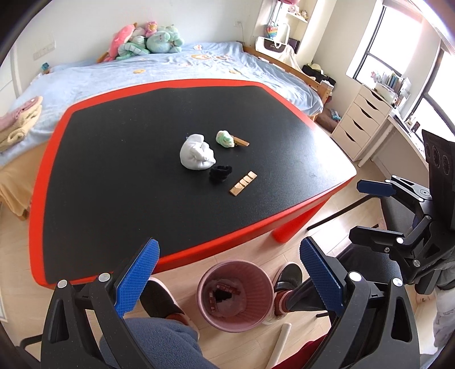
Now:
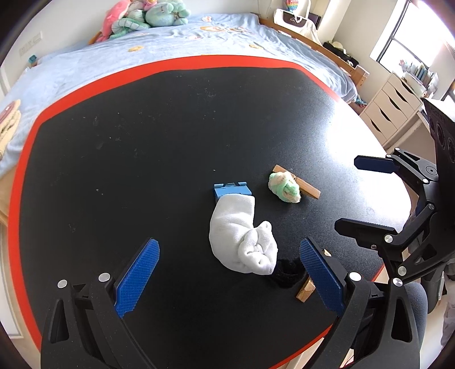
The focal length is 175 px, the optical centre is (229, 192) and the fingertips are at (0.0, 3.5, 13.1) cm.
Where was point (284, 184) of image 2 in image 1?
[223, 136]
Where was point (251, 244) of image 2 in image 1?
[197, 147]
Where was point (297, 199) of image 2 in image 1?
[231, 145]
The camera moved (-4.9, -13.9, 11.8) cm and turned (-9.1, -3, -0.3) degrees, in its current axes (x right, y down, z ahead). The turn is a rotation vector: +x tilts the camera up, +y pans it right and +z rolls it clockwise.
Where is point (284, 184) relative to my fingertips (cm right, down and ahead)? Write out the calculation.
In image 1: (223, 136)
Lens distortion: small
Corrected for the turn = (223, 136) rotated by (9.1, 3, 0.3) degrees = (232, 103)
Shift in y = 103 - 184 = -81 px
Pixels from centre = 103 - 192 = -89 px
Depth = (focal length * move down - pixels from centre * move ahead) / shift = (175 * (-13.9) - (-89) * 11.8) / (-81) = (-2432.5 - (-1050.2)) / (-81) = -1382.3 / (-81) = 17.1 cm
Right of the camera: about 5.5 cm
Down from the camera: about -0.8 cm
Offset = (right, down, depth) - fingertips = (5.5, -0.8, 17.1) - (0.0, 3.5, 13.1) = (5.5, -4.3, 4.0) cm
Between the fingers? no
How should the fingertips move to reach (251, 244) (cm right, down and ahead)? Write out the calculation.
In image 1: (197, 147)
Lens distortion: small
Corrected for the turn = (197, 147) rotated by (9.1, 3, 0.3) degrees = (205, 116)
Shift in y = 116 - 244 = -128 px
Pixels from centre = 116 - 192 = -76 px
Depth = (focal length * move down - pixels from centre * move ahead) / shift = (175 * (-13.9) - (-76) * 11.8) / (-128) = (-2432.5 - (-896.8)) / (-128) = -1535.7 / (-128) = 12.0 cm
Right of the camera = (x - centre x) * depth / focal length = (251 - 229) * 12.0 / 175 = 1.5 cm
Down from the camera = (y - centre y) * depth / focal length = (244 - 192) * 12.0 / 175 = 3.6 cm
Offset = (right, down, depth) - fingertips = (1.5, 3.6, 12.0) - (0.0, 3.5, 13.1) = (1.5, 0.1, -1.1) cm
Between the fingers? yes
